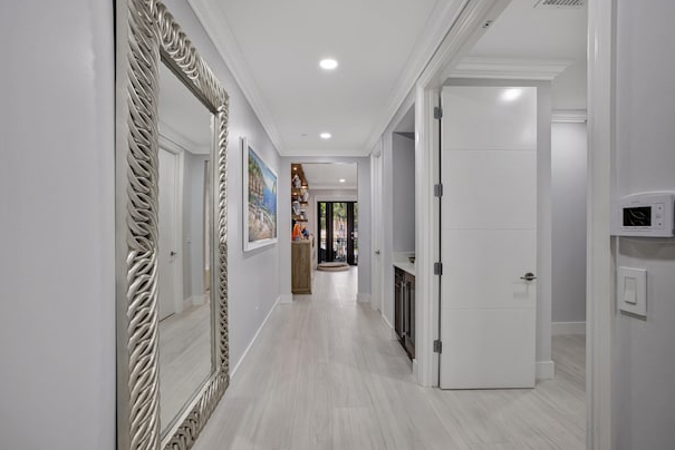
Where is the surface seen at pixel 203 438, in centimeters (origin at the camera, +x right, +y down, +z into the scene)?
(-77, 123, 199)

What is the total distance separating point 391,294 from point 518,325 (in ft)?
6.10

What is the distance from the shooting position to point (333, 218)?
1163cm

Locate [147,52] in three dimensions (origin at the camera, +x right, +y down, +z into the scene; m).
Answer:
(-0.71, -0.65, 1.31)

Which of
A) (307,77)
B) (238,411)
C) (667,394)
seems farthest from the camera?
(307,77)

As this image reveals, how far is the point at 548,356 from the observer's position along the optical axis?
287 centimetres

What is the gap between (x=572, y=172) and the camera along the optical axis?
4.01 metres

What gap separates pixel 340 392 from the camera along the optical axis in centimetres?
257

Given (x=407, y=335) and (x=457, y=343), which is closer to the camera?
(x=457, y=343)

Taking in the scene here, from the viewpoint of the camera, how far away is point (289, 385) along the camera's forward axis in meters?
2.67

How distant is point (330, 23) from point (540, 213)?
2.14m

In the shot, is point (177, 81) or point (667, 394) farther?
point (177, 81)

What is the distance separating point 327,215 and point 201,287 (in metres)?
9.63

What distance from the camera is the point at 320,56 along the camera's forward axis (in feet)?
8.80

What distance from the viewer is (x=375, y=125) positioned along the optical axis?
457 cm

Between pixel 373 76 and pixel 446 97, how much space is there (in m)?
0.76

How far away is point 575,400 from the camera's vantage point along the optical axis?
2470 millimetres

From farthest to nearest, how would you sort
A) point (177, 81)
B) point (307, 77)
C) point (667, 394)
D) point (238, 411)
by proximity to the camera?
point (307, 77), point (238, 411), point (177, 81), point (667, 394)

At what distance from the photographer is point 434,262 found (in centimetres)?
263

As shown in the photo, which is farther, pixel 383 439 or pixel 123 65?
pixel 383 439

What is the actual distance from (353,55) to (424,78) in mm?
572

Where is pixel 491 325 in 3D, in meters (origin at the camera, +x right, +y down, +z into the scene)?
(1.15, 0.76, 2.61)

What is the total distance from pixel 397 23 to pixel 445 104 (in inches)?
26.8
